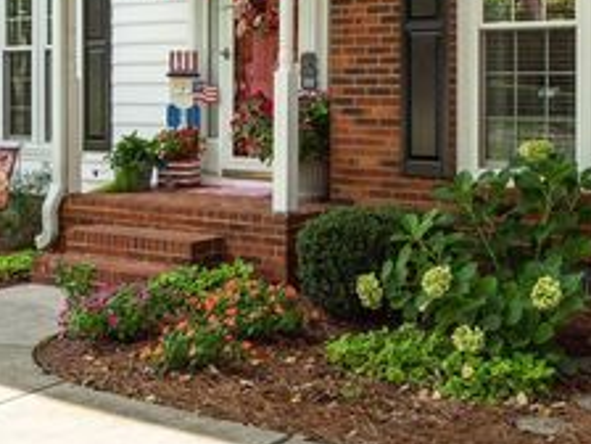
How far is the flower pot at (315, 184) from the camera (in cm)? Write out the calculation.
Opposite edges: (313, 160), (313, 203)
Real span ≈ 31.6 cm
Apparent span = 203 − 160 = 43 px
Focal length ≈ 980 px
Depth = focal length × real span / apparent span = 980 × 31.6 / 43 = 720.2 cm
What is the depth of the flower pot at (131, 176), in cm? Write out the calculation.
Opposite edges: (113, 178), (151, 178)
Real span ≈ 32.2 cm
Apparent span = 151 − 113 = 38 px
Depth = focal length × real span / apparent span = 980 × 32.2 / 38 = 830.4 cm
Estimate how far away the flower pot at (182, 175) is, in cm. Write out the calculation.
Opposite edges: (157, 176), (202, 172)
Real span ≈ 38.6 cm
Apparent span = √((202 − 157)² + (176 − 172)²) = 45 px
Depth = focal length × real span / apparent span = 980 × 38.6 / 45 = 840.6 cm
